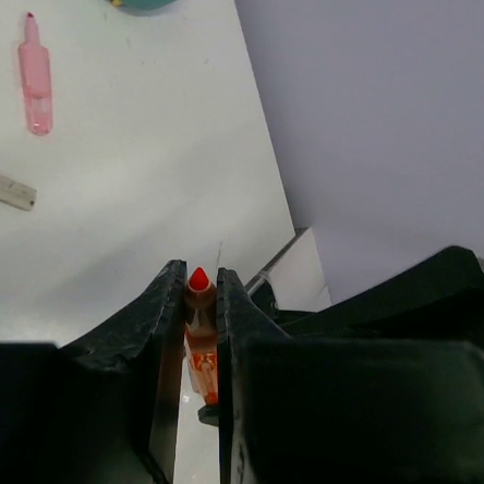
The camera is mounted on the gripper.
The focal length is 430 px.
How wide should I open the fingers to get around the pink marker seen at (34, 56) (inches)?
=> 1.1 in
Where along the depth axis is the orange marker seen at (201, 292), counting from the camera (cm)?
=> 12.9 cm
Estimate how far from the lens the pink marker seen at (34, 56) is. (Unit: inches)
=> 15.6 in
